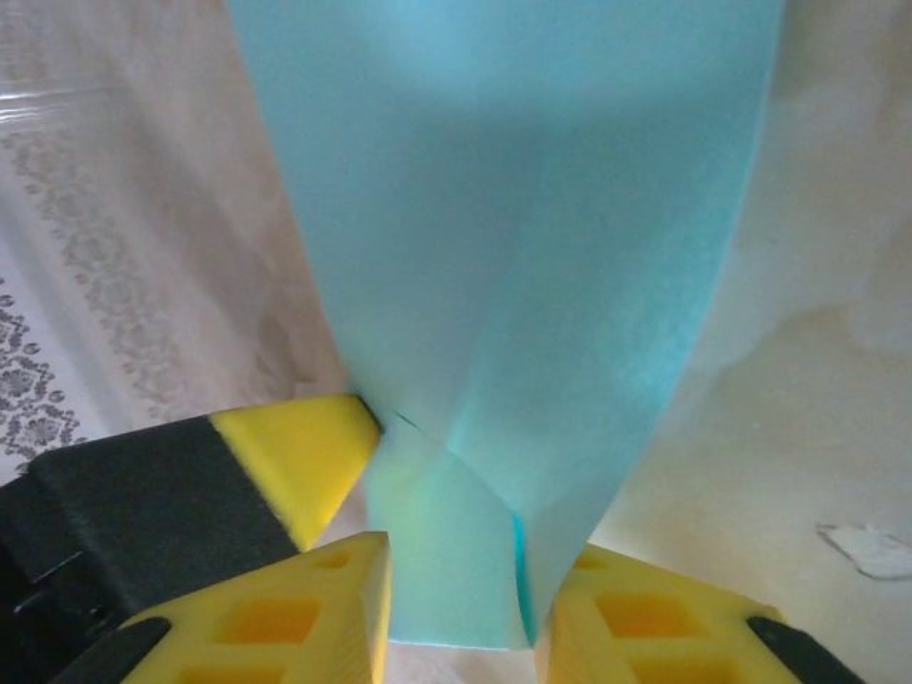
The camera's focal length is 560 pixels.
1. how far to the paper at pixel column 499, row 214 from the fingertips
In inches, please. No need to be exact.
2 inches
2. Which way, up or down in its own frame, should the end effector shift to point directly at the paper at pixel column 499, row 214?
up
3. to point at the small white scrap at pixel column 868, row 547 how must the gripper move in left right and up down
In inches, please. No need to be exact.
2 inches to the right, then 1 inch up
